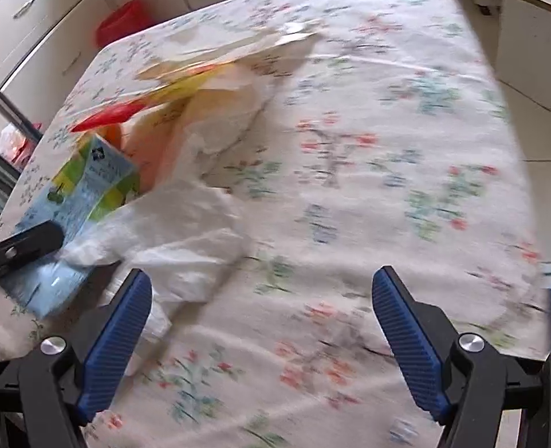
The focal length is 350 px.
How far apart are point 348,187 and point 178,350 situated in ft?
0.414

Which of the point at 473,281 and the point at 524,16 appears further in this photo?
the point at 524,16

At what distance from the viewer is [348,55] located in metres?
0.242

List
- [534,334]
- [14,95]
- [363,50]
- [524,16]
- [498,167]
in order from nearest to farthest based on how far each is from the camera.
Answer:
[534,334] < [498,167] < [363,50] < [524,16] < [14,95]

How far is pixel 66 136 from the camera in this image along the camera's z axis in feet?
1.191

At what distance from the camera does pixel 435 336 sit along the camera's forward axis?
8.1 cm

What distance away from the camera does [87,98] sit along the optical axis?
1.281ft

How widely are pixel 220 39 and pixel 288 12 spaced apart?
3.07 inches

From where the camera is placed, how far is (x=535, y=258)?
5.06 inches

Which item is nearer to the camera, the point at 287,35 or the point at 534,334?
the point at 534,334

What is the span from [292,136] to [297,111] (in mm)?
23

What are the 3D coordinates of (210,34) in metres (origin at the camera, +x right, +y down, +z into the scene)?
(-0.072, -0.211, 0.348)

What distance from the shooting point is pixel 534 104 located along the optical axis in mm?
603

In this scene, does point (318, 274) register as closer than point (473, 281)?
No

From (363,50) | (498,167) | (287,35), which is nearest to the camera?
(498,167)

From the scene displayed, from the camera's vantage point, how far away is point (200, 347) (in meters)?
0.171

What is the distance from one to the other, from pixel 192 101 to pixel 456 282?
0.748ft

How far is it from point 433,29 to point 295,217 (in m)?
0.183

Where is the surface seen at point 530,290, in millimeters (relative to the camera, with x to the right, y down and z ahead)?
(110, 32, 122)

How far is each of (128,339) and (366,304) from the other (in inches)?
3.99

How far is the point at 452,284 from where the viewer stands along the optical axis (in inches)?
5.48

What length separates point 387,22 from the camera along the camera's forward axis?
0.802 feet

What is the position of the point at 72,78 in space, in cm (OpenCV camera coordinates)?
(-83.9, -58.1, 118.3)
